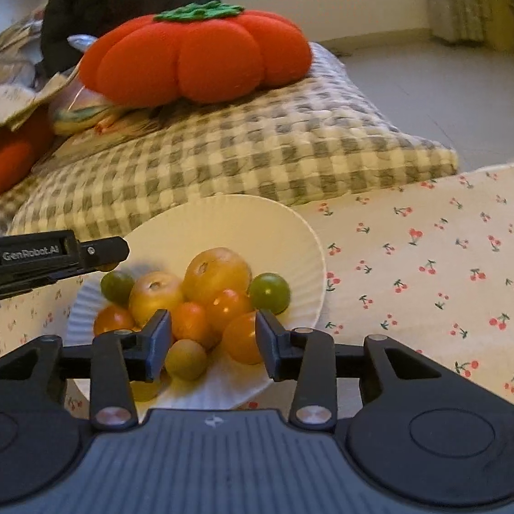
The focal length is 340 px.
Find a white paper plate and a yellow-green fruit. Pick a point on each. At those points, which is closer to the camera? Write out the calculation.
White paper plate: pixel (272, 238), depth ≈ 26.7 cm
Yellow-green fruit: pixel (186, 361), depth ≈ 20.4 cm
Comparison: 20.4 < 26.7
Answer: yellow-green fruit
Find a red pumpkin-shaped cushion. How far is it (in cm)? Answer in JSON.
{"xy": [211, 53], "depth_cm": 37.9}
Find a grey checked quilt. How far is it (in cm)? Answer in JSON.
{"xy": [305, 141], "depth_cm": 32.3}
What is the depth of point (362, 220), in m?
0.289
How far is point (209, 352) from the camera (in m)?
0.233
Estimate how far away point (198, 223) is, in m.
0.314
